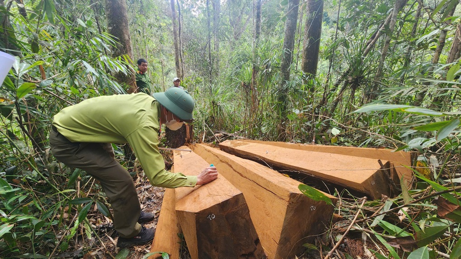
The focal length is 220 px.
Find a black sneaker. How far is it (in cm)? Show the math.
Pixel: (137, 239)
Opposite edges: (116, 245), (155, 233)
Apparent size = sqrt((155 - 116)**2 + (245 - 233)**2) = 41 px
Actual size ~ 30.6 cm
Distance from the camera = focal length * actual size / apparent size = 220 * 30.6 / 41 = 164.2 cm
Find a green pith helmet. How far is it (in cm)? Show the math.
Pixel: (176, 102)
Opposite edges: (154, 92), (191, 112)
Apparent size = sqrt((191 - 154)**2 + (112 - 92)**2) = 42 px
Actual size ~ 29.4 cm
Distance from the camera = focal length * actual size / apparent size = 220 * 29.4 / 42 = 154.0 cm
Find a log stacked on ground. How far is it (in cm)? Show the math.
Pixel: (321, 165)
Opposite edges: (219, 144), (389, 182)
Apparent size = sqrt((389 - 219)**2 + (182 - 144)**2) = 174 px
Actual size ~ 118.8 cm
Distance from the camera = focal length * actual size / apparent size = 220 * 118.8 / 174 = 150.2 cm
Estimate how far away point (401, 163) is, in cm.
138.0
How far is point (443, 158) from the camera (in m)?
1.402
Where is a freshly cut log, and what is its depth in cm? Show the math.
Pixel: (368, 153)
Opposite edges: (232, 141), (412, 164)
Apparent size = sqrt((412 - 232)**2 + (164 - 141)**2) = 181 px
Actual size ~ 121.9 cm
Distance from the camera = focal length * actual size / apparent size = 220 * 121.9 / 181 = 148.2 cm
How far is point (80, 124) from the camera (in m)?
1.472
